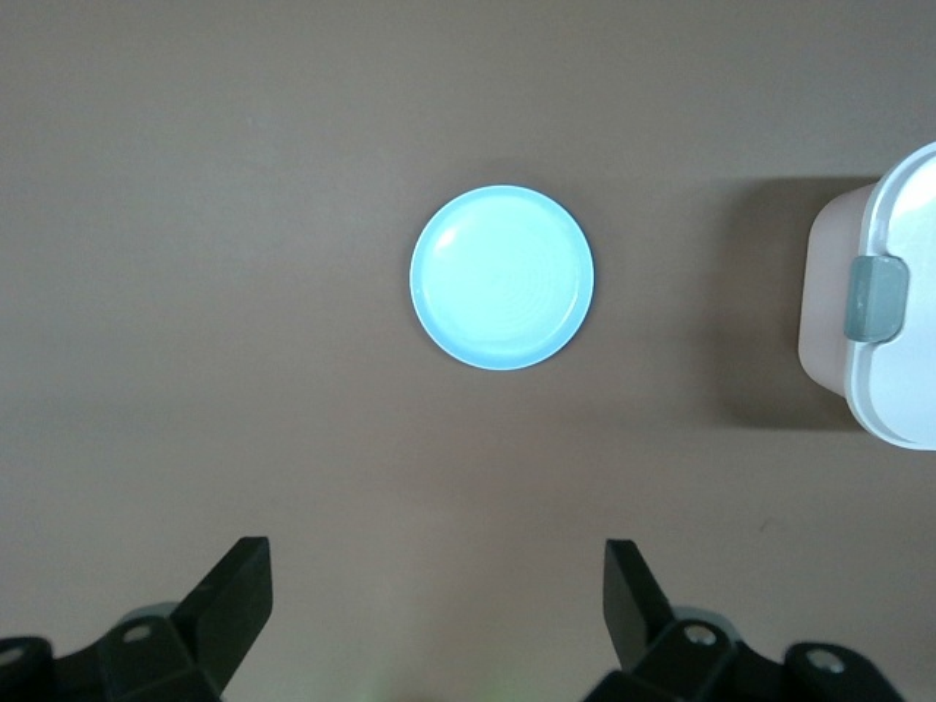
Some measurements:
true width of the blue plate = 0.19 m
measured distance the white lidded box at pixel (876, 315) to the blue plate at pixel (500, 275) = 0.32 m
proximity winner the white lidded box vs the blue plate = the white lidded box
